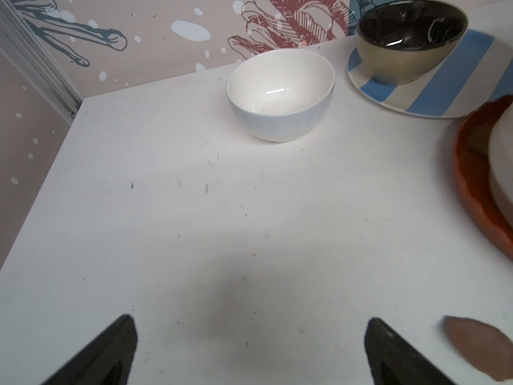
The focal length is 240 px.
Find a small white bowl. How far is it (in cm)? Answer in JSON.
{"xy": [280, 94], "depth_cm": 30.7}
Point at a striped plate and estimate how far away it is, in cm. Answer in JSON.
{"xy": [465, 87], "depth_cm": 28.7}
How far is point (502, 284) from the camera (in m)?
0.18
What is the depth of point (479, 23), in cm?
36.2
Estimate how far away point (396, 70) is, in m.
0.27
